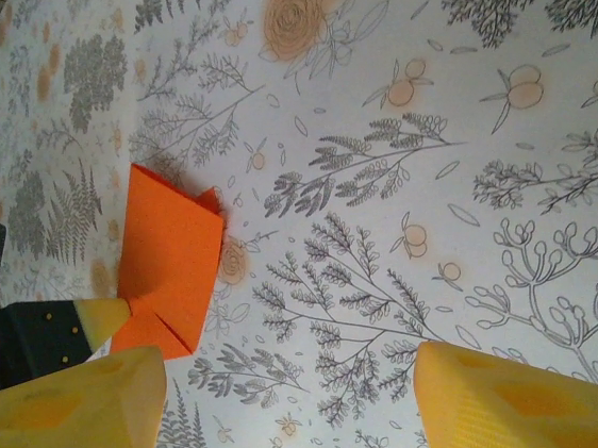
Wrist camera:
(1) A hand reaching in from which edge of the photo is less likely to knock the table cover @ [399, 118], left or right? Answer in JSON.
Solution: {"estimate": "left"}
(2) If a grasp were aimed at the exact centre of this view, on which side of the paper @ [173, 230] would the gripper close, left or right? Answer in JSON.
Solution: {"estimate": "right"}
